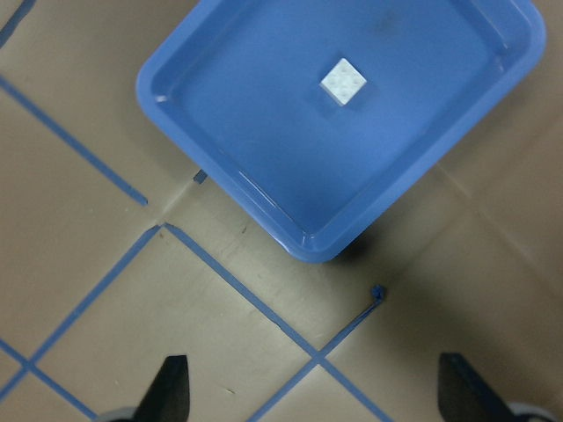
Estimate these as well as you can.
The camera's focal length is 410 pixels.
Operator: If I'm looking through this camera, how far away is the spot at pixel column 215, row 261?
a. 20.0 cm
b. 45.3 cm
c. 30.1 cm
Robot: b
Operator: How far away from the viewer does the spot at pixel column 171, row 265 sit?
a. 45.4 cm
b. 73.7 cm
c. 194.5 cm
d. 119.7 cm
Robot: a
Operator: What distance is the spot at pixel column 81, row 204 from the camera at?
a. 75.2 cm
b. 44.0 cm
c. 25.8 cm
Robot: b
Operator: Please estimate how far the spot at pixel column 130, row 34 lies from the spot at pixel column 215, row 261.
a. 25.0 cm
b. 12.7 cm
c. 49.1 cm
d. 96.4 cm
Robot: a
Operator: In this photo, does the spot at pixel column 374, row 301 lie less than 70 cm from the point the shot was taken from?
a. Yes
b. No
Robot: a
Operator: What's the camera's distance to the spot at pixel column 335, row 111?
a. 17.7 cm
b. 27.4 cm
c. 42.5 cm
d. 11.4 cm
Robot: c
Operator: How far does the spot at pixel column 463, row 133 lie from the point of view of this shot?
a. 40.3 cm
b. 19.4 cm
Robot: a
